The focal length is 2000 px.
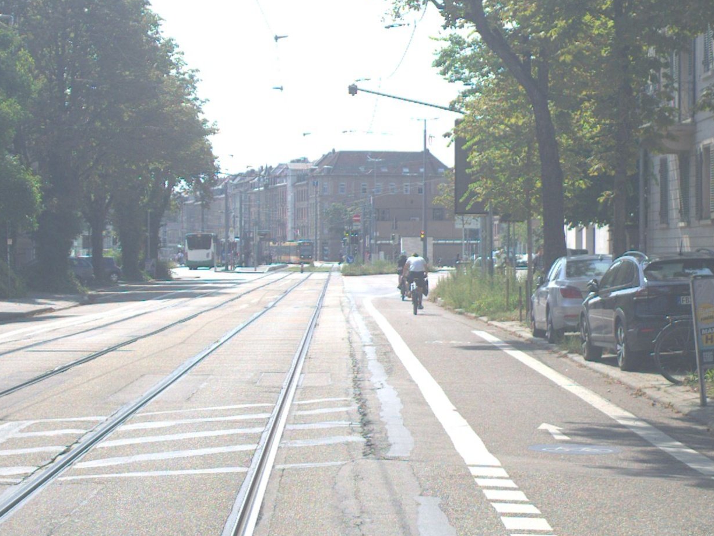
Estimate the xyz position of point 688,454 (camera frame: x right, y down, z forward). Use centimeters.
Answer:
(268, 149, 1612)

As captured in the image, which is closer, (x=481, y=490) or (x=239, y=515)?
(x=239, y=515)

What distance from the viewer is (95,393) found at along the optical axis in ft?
69.6

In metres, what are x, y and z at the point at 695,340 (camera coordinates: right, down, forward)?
(3.78, 0.80, 22.25)

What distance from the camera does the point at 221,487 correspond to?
512 inches

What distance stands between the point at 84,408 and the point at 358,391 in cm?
354

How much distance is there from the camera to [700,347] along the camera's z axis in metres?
22.1

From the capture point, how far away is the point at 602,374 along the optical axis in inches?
1020

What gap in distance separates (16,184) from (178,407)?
3963 cm

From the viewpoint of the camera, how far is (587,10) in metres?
30.2

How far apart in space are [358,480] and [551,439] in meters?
3.81

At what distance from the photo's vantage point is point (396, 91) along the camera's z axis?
191ft

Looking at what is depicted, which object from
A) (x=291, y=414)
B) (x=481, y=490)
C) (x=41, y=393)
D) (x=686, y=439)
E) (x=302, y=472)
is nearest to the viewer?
(x=481, y=490)

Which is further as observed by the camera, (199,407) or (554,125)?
(554,125)

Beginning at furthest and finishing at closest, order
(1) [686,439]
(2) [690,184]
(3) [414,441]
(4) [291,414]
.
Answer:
(2) [690,184] > (4) [291,414] > (1) [686,439] > (3) [414,441]

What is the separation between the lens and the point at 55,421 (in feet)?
58.7

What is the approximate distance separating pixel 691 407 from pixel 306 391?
14.4 feet

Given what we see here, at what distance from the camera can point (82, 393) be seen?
69.6 feet

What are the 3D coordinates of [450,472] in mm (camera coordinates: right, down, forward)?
(668, 1439, 14169)

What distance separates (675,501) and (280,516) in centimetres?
274

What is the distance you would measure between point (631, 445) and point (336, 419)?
3.09 meters

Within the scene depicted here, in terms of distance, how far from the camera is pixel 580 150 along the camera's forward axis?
46225 mm

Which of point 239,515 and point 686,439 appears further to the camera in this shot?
point 686,439
